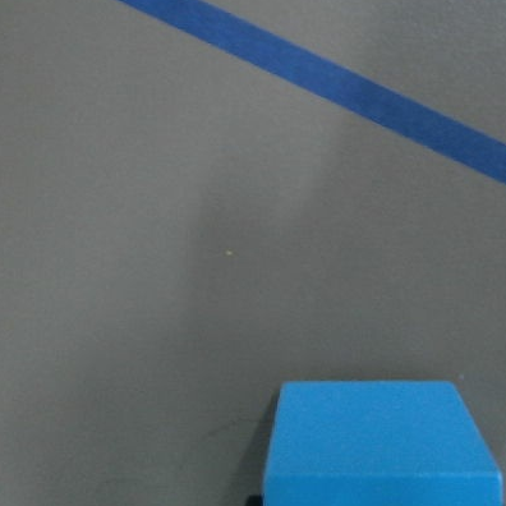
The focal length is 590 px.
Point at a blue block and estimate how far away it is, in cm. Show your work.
Pixel: (355, 446)
Edge pixels: (270, 447), (486, 447)
Size in the image = 486 - 270 = 216 px
True size ≈ 4.7 cm
Depth = focal length · true size / size in the image = 590 · 4.7 / 216 = 12.8 cm
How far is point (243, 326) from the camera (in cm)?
17.6
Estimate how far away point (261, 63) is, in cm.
16.8
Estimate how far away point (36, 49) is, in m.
0.172
